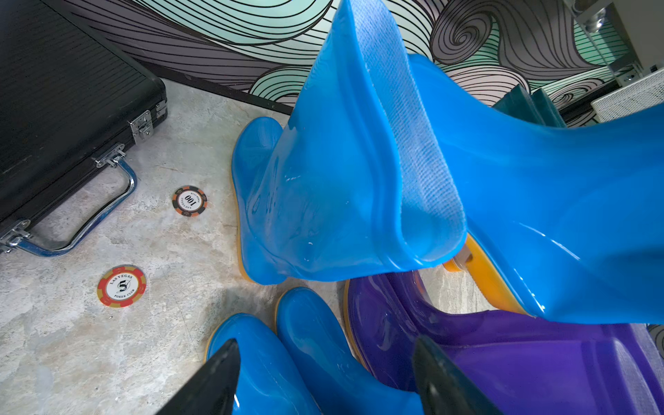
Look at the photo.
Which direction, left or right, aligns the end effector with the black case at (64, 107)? left
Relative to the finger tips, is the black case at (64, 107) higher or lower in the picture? In the picture, the black case at (64, 107) appears higher than the finger tips.
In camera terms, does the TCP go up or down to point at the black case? Up, as the camera sees it.
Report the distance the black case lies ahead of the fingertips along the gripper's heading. Estimated 18.2 centimeters.
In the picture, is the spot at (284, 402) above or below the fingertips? In the picture, the spot at (284, 402) is below the fingertips.
